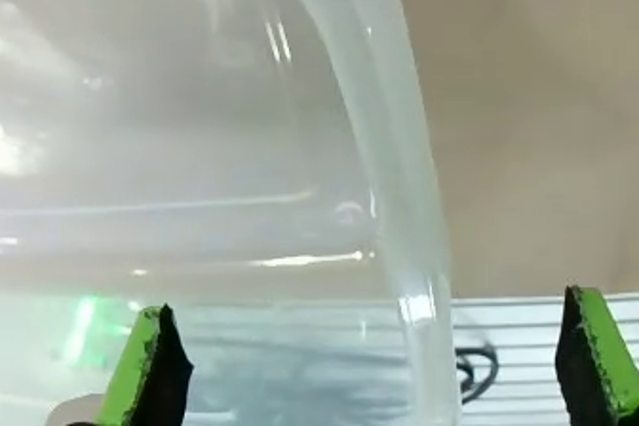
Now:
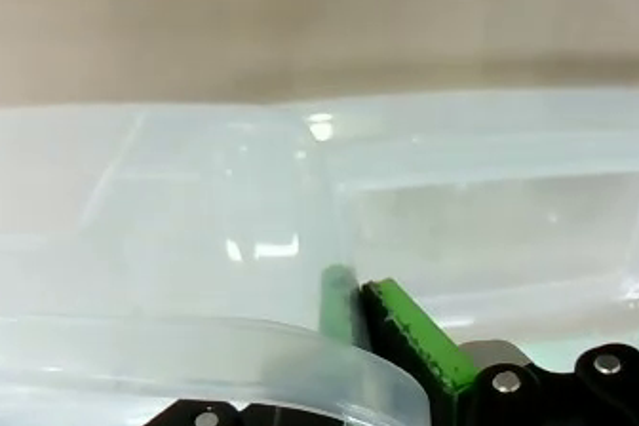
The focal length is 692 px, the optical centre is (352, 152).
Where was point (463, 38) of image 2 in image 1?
out of view
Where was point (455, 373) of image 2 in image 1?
on the gripper
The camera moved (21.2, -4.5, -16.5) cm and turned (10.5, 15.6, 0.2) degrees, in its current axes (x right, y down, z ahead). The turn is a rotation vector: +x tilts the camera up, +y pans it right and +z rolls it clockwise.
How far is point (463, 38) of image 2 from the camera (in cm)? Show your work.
Match in image 1: out of view, so can't triangulate
Estimated depth ~ 32.6 cm
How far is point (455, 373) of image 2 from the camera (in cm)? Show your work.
Match in image 1: it moves with the camera, so can't triangulate
Estimated depth ~ 11.4 cm
